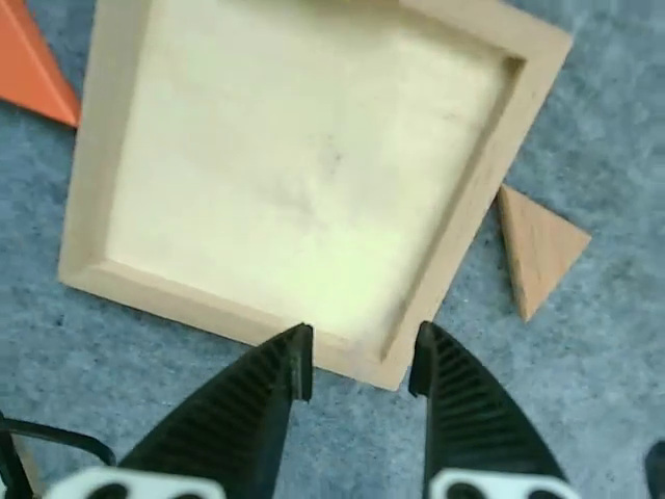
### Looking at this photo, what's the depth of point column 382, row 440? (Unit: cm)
18.5

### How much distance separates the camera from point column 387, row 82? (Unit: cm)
13.3

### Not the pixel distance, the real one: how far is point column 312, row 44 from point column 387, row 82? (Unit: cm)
2.3

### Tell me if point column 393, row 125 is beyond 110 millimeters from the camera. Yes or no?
Yes.

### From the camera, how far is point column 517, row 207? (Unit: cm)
14.1

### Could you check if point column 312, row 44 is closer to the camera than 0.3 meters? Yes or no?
Yes.

